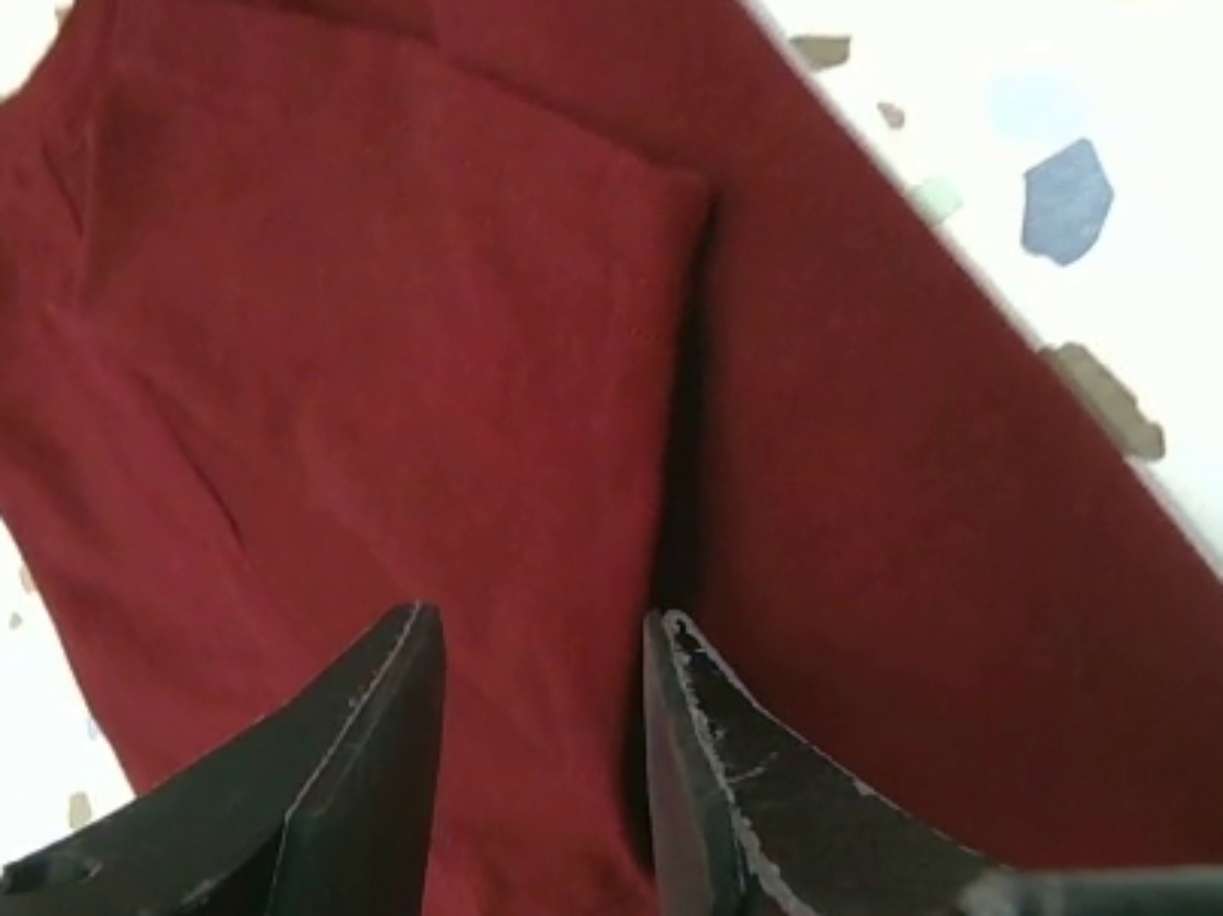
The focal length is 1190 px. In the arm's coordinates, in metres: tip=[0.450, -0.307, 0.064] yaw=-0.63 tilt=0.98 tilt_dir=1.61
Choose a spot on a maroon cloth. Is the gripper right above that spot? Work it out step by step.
Maroon cloth: at (411, 247)
Where the gripper would land: (725, 578)
Error right in the picture ≈ -0.065 m
Error up in the picture ≈ 0.049 m
Picture right, in the arm's axes = (cos(yaw), sin(yaw)) = (cos(-0.63), sin(-0.63)) = (0.808, -0.589)
Picture up, in the arm's axes = (-sin(yaw), cos(yaw)) = (0.589, 0.808)
Move = error right × picture right + error up × picture up = -0.065 × (0.808, -0.589) + 0.049 × (0.589, 0.808) = (-0.024, 0.078) m
Target = tip + move = (0.450, -0.307) + (-0.024, 0.078) = (0.426, -0.229) m
Distance to move = √((-0.024)² + 0.078²) = 0.082 m
Lined up (within 0.02 m)? 0.082 ≥ 0.02, so no
